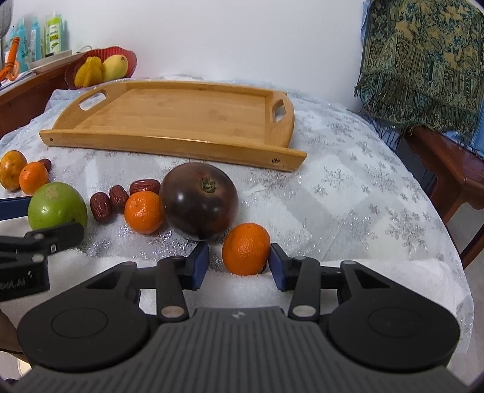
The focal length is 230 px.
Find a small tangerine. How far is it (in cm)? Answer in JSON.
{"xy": [246, 248], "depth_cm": 14.7}
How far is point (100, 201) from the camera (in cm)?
17.7
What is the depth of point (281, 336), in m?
0.048
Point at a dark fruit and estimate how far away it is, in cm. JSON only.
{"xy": [199, 201], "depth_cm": 15.8}
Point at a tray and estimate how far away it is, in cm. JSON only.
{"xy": [172, 142], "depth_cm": 23.7}
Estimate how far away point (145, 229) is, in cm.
17.1
